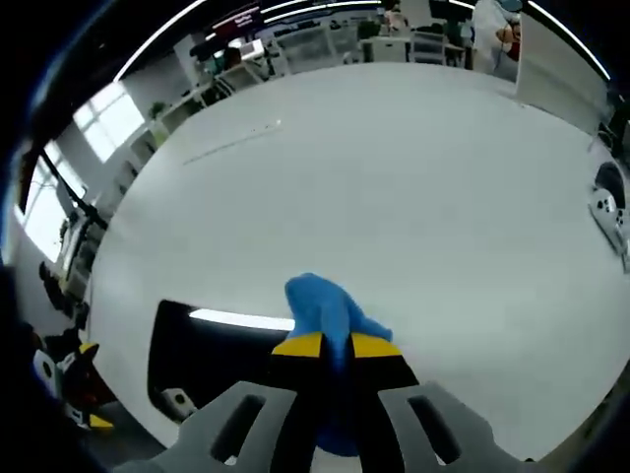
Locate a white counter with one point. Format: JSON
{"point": [394, 177]}
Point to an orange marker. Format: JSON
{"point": null}
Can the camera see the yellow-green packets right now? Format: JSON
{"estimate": false}
